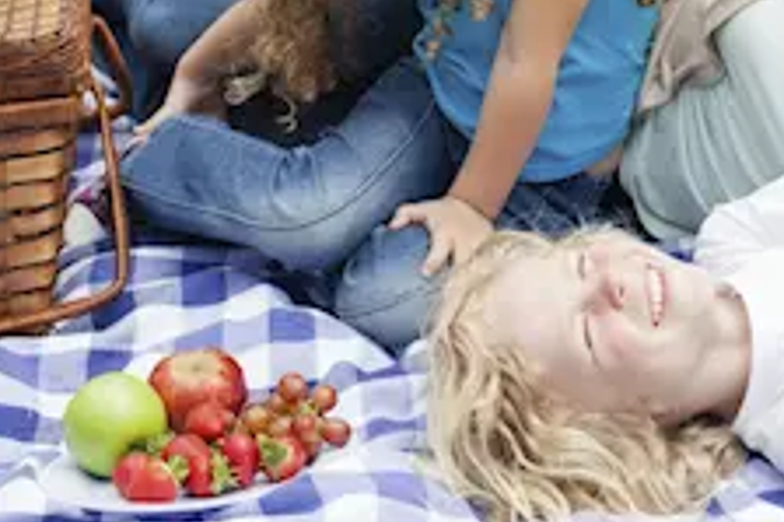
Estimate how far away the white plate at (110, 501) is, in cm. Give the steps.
Edges: (34, 464), (258, 493)
True span ≈ 28.9 cm
Span in pixels = √((258 - 34)² + (493 - 464)²) = 226 px
Focal length ≈ 2170 px
Depth = focal length × true span / span in pixels = 2170 × 28.9 / 226 = 277.5 cm
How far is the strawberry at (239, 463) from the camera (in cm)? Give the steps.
Edges: (230, 432), (254, 483)
True span ≈ 7.2 cm
Span in pixels = √((254 - 230)² + (483 - 432)²) = 56 px
Depth = focal length × true span / span in pixels = 2170 × 7.2 / 56 = 279.0 cm
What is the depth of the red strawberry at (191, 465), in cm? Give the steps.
Edges: (188, 433), (188, 496)
True span ≈ 8.1 cm
Span in pixels = 496 - 433 = 63 px
Depth = focal length × true span / span in pixels = 2170 × 8.1 / 63 = 279.0 cm
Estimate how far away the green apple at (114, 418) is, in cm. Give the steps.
Edges: (68, 454), (154, 388)
True span ≈ 13.9 cm
Span in pixels = √((154 - 68)² + (454 - 388)²) = 108 px
Depth = focal length × true span / span in pixels = 2170 × 13.9 / 108 = 279.3 cm
